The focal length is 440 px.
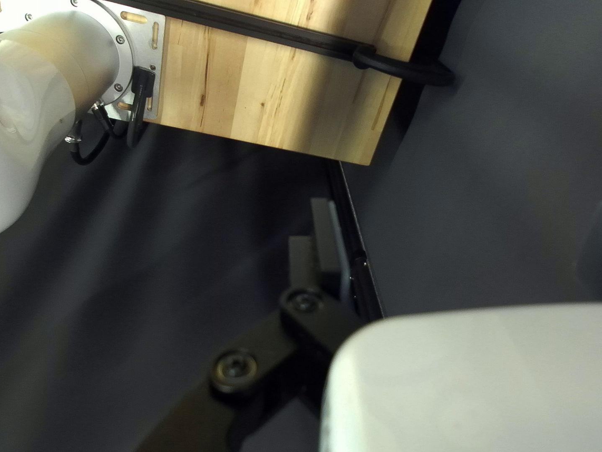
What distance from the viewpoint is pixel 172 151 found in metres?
1.007

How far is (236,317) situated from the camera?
0.730 metres

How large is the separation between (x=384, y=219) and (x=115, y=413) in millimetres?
552

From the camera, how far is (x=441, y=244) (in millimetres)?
641

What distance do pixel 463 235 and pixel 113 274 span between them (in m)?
0.554

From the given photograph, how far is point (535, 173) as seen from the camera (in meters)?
0.461

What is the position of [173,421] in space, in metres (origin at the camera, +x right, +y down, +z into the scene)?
(-0.025, 0.038, 0.084)

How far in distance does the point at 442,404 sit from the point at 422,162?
2.203ft

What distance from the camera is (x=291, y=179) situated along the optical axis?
102.3 cm

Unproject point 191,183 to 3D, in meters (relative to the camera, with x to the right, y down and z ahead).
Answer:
(-0.237, -0.093, 0.945)

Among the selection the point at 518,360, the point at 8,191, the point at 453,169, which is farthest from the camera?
the point at 453,169

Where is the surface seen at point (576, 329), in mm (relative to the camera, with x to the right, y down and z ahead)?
(46, 17, 77)

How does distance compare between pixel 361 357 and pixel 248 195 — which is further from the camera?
pixel 248 195

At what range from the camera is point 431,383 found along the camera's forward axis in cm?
6.8

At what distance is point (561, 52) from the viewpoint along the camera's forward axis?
433 mm

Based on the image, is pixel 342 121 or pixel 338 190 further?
pixel 338 190

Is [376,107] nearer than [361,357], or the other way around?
[361,357]

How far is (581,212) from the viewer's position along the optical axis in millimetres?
406

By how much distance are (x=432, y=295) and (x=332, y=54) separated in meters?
0.369

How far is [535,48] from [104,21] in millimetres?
455

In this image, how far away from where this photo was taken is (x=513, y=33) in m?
0.501

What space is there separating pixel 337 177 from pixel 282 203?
0.181 m

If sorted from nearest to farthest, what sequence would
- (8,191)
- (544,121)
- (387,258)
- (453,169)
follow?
1. (8,191)
2. (544,121)
3. (453,169)
4. (387,258)
